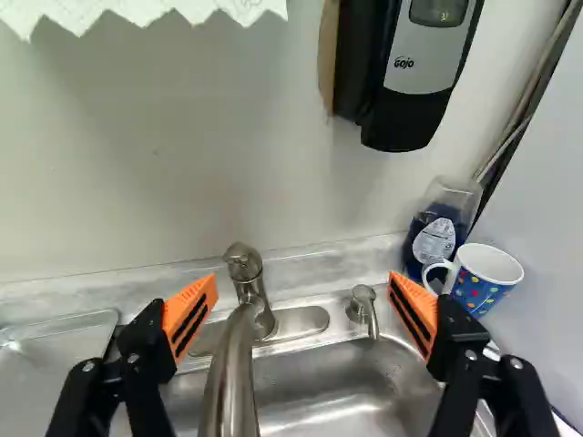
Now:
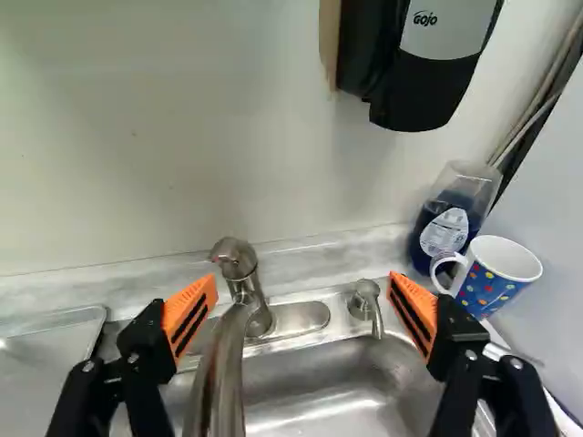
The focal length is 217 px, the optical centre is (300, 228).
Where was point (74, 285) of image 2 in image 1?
[89, 289]
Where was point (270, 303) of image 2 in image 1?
[272, 307]
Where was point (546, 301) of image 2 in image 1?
[529, 304]
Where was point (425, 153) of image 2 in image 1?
[414, 169]
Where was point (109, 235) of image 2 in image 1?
[126, 242]
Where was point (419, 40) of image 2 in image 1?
[400, 79]
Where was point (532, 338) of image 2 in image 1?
[519, 339]
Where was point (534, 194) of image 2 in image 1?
[513, 205]
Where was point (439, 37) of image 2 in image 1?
[416, 76]
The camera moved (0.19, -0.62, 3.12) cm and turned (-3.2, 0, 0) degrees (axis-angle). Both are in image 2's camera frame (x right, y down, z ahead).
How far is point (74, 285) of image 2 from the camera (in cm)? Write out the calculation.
Match in image 1: (89, 289)
Lens distortion: too large to triangulate
Estimated depth ≈ 35.1 cm
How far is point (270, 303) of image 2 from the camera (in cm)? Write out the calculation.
Match in image 1: (272, 307)
Lens distortion: small
Corrected for the turn = (272, 307) rotated by (3.2, 0, 0) degrees = (273, 294)
Shift in y = 294 - 303 = -9 px, too small to triangulate
Estimated depth ≈ 40.8 cm
